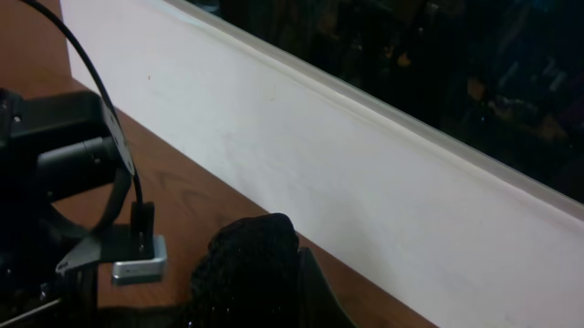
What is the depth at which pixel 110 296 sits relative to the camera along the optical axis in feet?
1.691

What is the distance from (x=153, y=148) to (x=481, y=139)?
777 millimetres

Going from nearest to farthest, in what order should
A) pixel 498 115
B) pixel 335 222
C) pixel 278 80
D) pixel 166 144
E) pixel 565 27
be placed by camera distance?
pixel 565 27 → pixel 498 115 → pixel 278 80 → pixel 335 222 → pixel 166 144

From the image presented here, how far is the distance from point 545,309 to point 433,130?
38.2 cm

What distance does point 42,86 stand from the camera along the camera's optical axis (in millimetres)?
877

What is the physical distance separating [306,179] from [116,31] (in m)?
0.623

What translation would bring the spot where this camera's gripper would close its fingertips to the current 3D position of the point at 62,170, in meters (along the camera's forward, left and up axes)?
(0.108, 0.157, 0.029)

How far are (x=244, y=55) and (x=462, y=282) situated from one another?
25.14 inches

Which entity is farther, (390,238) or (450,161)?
(390,238)

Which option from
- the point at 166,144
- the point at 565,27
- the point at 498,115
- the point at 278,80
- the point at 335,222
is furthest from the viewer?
the point at 166,144

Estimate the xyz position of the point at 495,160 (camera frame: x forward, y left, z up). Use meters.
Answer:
(0.498, -0.351, 0.003)

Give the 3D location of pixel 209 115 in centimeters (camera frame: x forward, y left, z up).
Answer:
(72.9, 19.6, 11.6)

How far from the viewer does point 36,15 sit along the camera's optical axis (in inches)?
31.19

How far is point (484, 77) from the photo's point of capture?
1.565ft

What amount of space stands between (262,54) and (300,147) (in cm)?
20.5

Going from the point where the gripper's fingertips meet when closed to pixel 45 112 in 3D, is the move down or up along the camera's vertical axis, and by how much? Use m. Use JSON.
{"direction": "up", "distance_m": 0.069}

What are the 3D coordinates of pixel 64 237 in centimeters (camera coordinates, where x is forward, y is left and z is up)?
(23.7, 18.2, -6.1)

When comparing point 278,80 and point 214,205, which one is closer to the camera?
point 278,80

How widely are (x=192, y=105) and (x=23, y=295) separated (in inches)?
22.83

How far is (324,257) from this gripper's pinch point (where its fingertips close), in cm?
66.1

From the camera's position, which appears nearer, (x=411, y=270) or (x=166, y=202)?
(x=411, y=270)

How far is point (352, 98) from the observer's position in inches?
21.38

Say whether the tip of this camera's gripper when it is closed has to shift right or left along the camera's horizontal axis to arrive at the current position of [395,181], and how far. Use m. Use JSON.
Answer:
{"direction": "right", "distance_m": 0.203}

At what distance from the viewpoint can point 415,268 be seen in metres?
0.629

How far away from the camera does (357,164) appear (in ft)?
1.929

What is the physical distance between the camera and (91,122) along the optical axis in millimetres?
199

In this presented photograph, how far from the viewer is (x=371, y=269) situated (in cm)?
69.0
